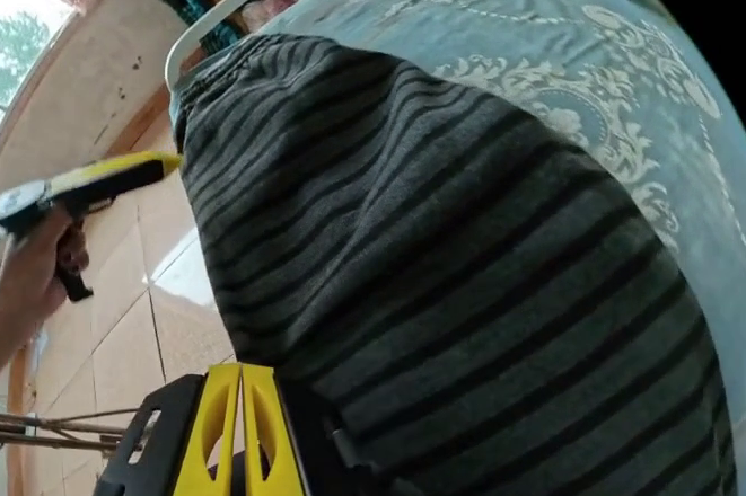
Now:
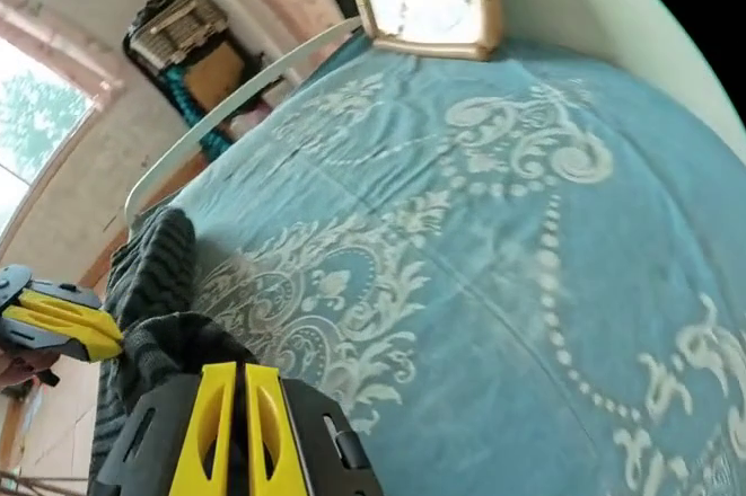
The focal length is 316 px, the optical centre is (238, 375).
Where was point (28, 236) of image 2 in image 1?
[11, 162]
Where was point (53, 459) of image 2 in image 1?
[71, 397]
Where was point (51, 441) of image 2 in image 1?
[66, 378]
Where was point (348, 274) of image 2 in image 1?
[574, 115]
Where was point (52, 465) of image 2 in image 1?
[71, 403]
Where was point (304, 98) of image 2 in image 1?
out of view
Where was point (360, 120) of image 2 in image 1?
out of view
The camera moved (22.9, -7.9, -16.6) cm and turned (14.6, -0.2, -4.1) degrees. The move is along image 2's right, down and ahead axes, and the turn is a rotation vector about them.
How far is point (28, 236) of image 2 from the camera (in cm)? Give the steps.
Same point in image 1: (11, 162)
Lens distortion: too large to triangulate
Depth ≈ 286.2 cm
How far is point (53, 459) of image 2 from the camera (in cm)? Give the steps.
Same point in image 1: (71, 397)
Lens distortion: too large to triangulate
Depth ≈ 226.1 cm
